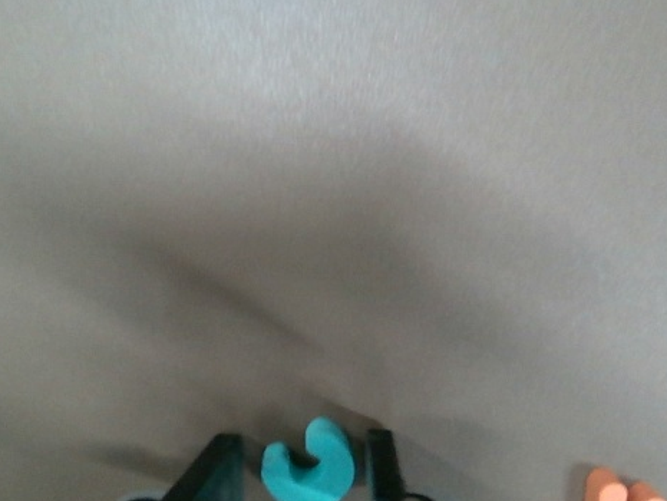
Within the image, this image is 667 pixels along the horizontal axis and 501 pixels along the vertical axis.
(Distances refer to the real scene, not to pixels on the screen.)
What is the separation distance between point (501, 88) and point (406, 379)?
80 mm

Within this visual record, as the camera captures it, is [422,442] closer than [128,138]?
No

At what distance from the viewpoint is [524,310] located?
150 mm

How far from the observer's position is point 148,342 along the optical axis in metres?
0.144

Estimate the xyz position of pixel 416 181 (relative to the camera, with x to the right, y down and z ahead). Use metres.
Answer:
(0.021, -0.017, 0.140)

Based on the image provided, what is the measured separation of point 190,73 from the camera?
0.131 meters

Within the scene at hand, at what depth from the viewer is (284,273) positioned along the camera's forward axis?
5.63 inches

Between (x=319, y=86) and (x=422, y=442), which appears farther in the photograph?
(x=422, y=442)

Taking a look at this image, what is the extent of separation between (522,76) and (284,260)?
2.94 inches

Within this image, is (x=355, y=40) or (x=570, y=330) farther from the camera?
(x=570, y=330)

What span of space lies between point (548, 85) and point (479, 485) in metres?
0.112

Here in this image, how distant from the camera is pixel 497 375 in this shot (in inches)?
6.04

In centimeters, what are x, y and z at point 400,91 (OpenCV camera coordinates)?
(1.6, -3.9, 13.5)

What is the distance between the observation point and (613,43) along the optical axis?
13.6 cm

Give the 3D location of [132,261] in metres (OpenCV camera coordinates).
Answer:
(-0.050, 0.003, 0.140)

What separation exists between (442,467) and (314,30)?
4.82 inches

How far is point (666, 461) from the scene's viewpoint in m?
0.163

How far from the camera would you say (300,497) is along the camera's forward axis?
14.7 cm

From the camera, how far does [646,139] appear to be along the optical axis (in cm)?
14.2

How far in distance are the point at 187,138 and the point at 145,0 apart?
3.2 cm

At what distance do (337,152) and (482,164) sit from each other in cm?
3.7
